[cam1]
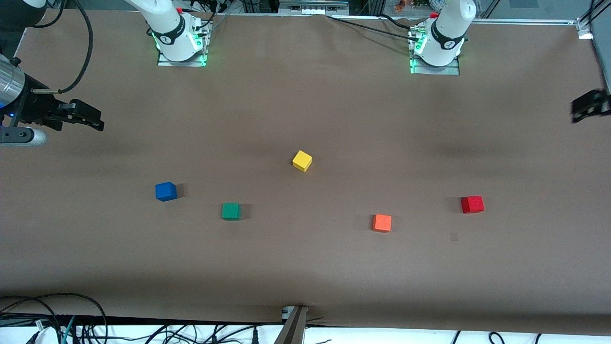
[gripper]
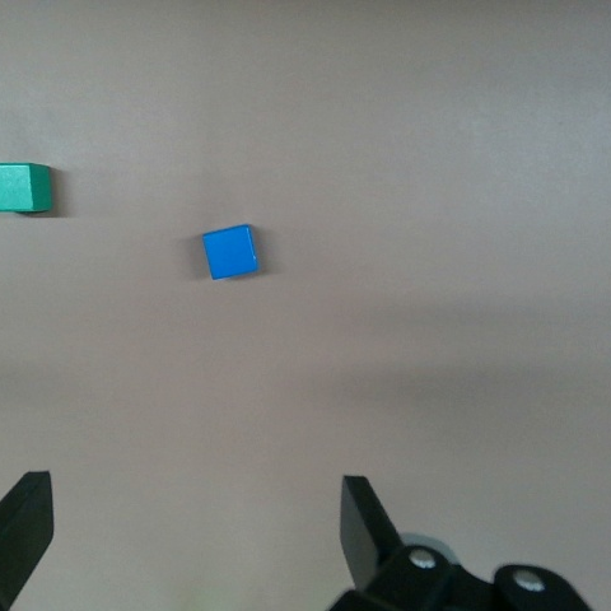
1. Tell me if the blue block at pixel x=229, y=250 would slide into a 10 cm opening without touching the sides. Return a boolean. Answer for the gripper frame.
True
